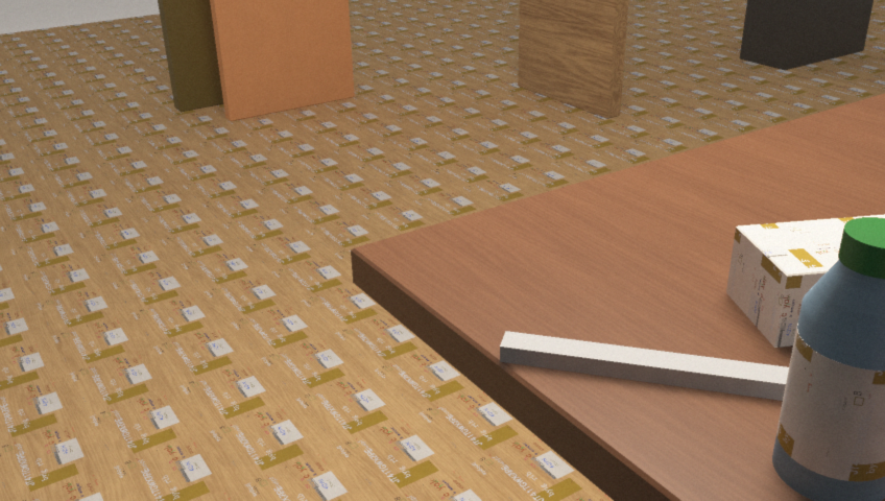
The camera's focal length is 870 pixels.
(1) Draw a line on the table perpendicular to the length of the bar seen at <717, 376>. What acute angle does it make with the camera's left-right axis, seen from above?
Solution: Approx. 74 degrees.
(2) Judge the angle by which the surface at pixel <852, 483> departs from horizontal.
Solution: Approx. 89 degrees.
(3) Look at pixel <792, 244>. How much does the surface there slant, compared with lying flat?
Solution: Approx. 0 degrees.
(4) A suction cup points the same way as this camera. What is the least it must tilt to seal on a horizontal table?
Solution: Approx. 63 degrees.
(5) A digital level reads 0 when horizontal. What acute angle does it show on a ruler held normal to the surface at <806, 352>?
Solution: Approx. 0 degrees.
